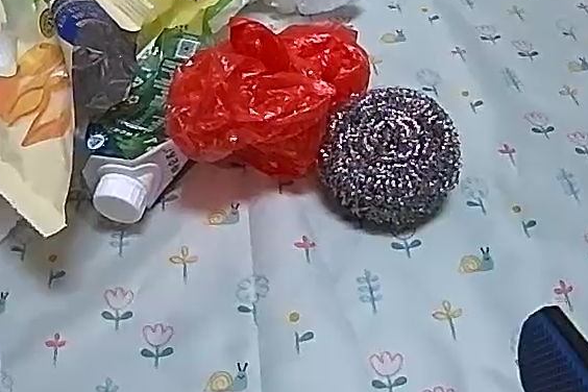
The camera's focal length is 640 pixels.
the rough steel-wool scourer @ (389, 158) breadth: 7.3 centimeters
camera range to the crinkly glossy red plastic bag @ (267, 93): 31.7 centimeters
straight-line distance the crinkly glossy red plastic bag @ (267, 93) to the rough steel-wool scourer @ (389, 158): 7.0 centimeters
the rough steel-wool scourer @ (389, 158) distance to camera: 32.2 centimeters
